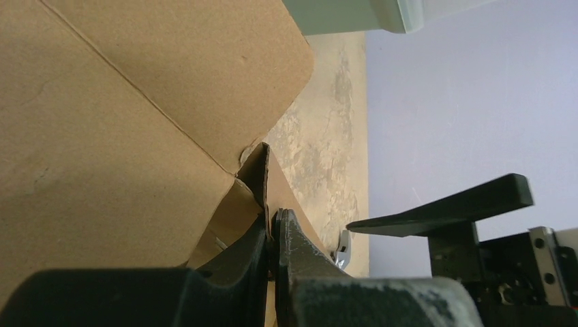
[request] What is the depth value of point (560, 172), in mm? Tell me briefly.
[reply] Somewhere near 489 mm.
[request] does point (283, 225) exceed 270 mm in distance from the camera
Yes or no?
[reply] No.
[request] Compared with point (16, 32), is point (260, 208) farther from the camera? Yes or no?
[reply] Yes.
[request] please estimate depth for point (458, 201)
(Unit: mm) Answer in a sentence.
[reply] The camera is 206 mm from point (458, 201).
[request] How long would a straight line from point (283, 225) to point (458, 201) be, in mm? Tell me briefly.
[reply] Roughly 150 mm in a straight line.
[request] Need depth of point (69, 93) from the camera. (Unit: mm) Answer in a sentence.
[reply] The camera is 68 mm from point (69, 93).
